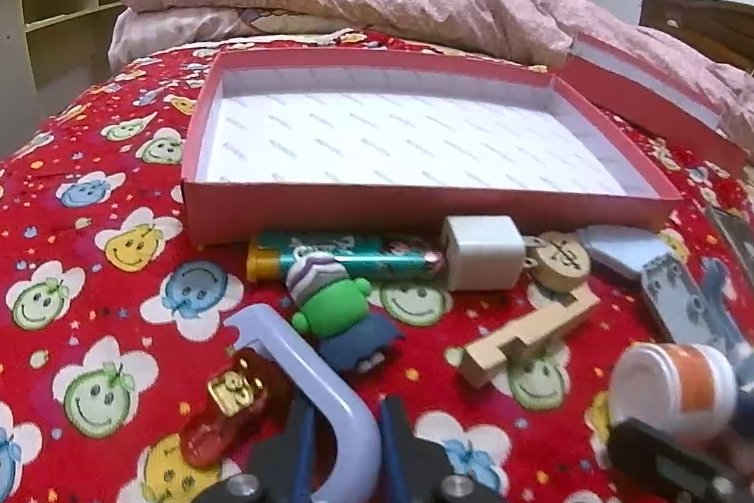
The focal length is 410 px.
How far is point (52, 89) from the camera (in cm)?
126.2
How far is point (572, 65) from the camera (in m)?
0.378
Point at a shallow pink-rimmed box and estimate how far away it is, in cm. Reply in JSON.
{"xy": [286, 126], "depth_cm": 23.4}
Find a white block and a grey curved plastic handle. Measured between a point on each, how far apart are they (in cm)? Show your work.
White block: at (485, 248), depth ≈ 14.9 cm
Grey curved plastic handle: at (351, 483), depth ≈ 9.6 cm
Offset across the image ≈ 8.3 cm
Depth offset = 14.9 - 9.6 = 5.3 cm
Straight-line distance = √(offset across the image² + depth offset²) = √(8.3² + 5.3²) = 9.8 cm
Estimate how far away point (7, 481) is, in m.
0.094
